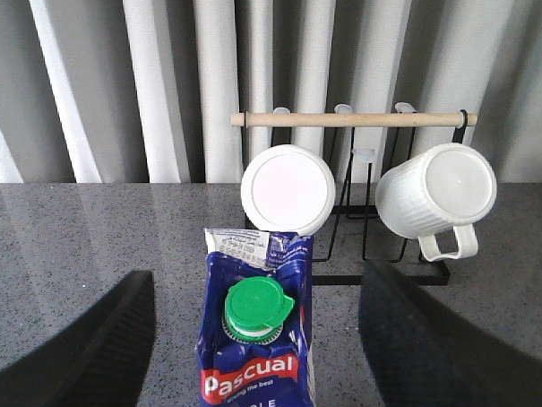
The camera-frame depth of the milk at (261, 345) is 0.221 m.
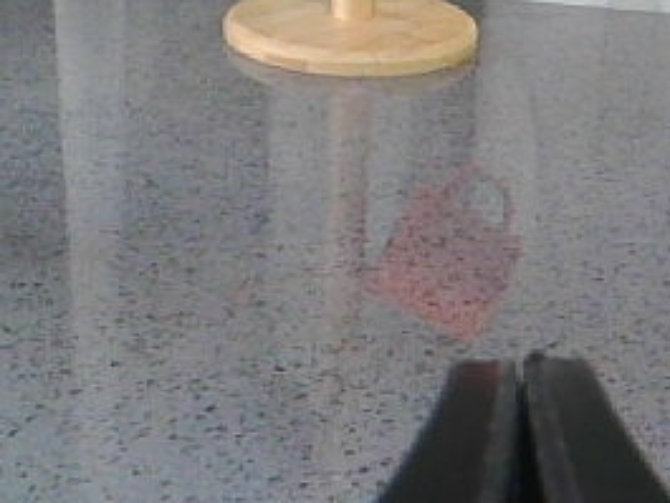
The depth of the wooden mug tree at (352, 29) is 0.633 m.
